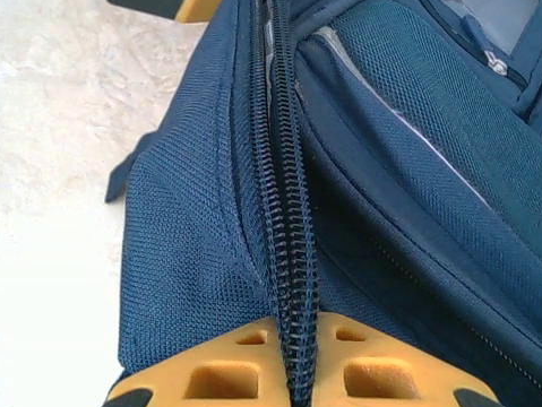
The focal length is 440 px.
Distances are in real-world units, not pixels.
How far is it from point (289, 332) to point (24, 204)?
321 mm

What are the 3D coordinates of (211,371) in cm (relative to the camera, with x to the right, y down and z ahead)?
(-0.9, 2.7, 7.3)

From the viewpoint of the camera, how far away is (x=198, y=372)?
0.072 m

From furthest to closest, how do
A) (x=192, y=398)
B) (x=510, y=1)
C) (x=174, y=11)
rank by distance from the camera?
1. (x=510, y=1)
2. (x=174, y=11)
3. (x=192, y=398)

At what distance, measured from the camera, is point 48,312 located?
1.012 feet

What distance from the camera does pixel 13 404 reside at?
0.291 m

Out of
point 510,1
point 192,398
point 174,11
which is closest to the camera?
point 192,398

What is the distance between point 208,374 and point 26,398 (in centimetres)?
27.6

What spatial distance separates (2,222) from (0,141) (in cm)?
6.7

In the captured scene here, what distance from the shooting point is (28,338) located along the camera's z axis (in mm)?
304

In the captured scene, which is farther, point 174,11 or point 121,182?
point 121,182

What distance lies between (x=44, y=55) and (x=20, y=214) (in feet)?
0.462

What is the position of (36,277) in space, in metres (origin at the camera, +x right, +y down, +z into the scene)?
(-0.159, 0.050, 0.317)

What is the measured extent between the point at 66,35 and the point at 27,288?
0.215 m

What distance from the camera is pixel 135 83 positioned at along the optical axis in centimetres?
36.7

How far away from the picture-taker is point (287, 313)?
74 mm

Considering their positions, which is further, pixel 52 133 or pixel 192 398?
pixel 52 133

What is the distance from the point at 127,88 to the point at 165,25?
72mm

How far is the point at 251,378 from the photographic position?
2.89 inches

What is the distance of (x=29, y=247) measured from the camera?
32.4cm

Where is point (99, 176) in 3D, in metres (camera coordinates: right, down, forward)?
(-0.128, -0.020, 0.340)

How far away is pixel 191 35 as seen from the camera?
0.383 metres
